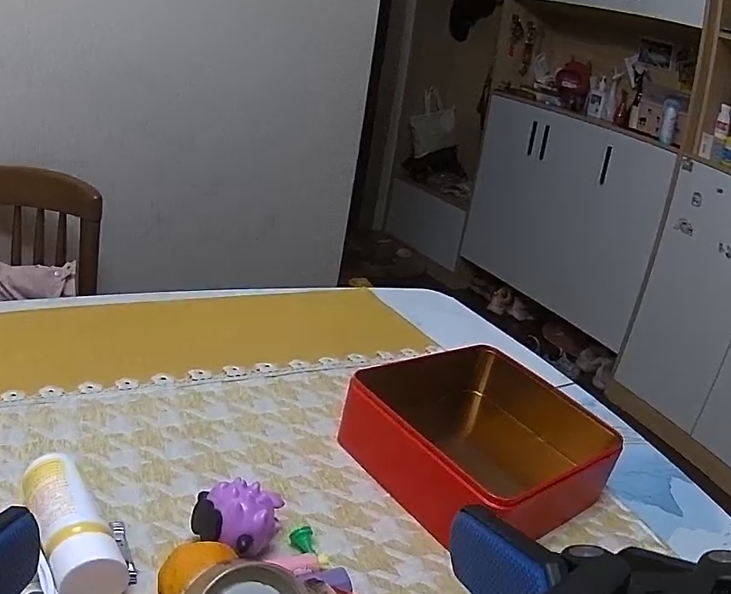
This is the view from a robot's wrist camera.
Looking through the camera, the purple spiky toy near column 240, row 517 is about 37.7 centimeters away.
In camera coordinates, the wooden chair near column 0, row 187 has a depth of 108.9 centimeters.
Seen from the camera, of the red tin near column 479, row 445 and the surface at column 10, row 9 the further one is the surface at column 10, row 9.
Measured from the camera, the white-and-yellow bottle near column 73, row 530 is 32.5 centimeters away.
